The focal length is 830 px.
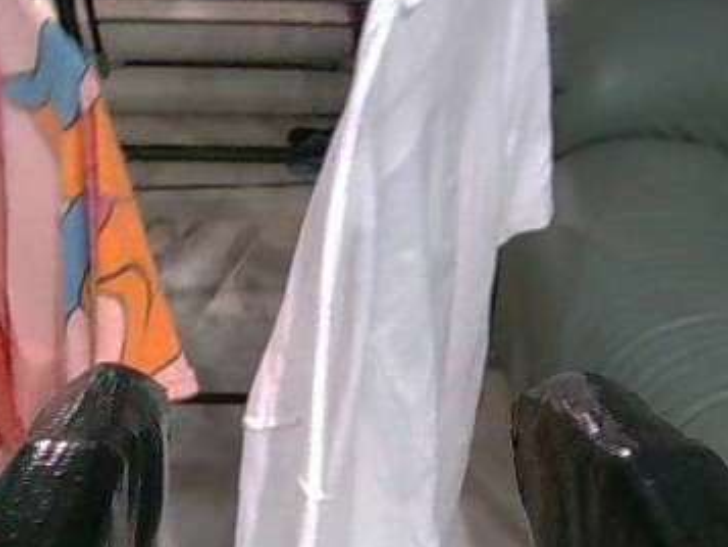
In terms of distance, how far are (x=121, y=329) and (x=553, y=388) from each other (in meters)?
0.42

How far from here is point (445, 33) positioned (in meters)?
0.52

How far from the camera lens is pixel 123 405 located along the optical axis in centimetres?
7.9

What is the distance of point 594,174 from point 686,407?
31.4cm

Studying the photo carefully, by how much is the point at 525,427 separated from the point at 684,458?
2.6cm

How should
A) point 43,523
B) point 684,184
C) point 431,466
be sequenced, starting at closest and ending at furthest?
point 43,523 < point 431,466 < point 684,184

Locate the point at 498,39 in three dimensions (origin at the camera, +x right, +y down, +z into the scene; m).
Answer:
(0.097, -0.171, 0.641)

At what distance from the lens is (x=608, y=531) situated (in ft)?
0.25

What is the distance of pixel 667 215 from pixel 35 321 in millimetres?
609

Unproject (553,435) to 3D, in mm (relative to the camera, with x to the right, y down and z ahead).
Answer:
(20, 18, 91)

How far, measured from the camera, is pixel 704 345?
723 mm

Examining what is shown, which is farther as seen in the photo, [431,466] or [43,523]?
[431,466]

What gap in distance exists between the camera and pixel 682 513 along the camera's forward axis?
69 millimetres

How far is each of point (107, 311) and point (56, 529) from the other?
43.3 centimetres

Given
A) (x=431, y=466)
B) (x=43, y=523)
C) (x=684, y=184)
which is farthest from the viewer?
(x=684, y=184)

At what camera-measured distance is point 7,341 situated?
584 mm

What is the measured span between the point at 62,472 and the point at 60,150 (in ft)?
1.40

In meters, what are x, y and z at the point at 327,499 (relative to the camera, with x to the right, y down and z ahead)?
(-0.025, 0.153, 0.550)

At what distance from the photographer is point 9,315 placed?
568mm

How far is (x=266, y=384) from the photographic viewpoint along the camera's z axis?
53.1 centimetres

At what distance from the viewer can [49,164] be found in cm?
47.7

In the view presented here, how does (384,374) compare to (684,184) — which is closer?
(384,374)

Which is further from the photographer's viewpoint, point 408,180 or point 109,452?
point 408,180
